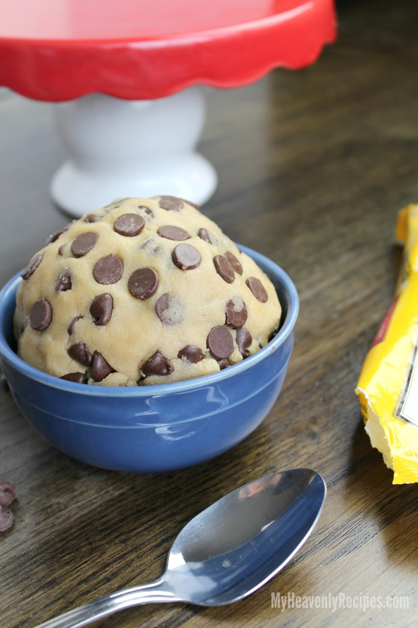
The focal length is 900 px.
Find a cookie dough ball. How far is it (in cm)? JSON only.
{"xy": [142, 297], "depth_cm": 33.1}
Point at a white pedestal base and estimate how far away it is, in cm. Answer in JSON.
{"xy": [131, 151], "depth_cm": 50.7}
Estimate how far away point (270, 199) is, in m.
0.56
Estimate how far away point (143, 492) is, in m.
0.35
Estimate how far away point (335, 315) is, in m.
0.45
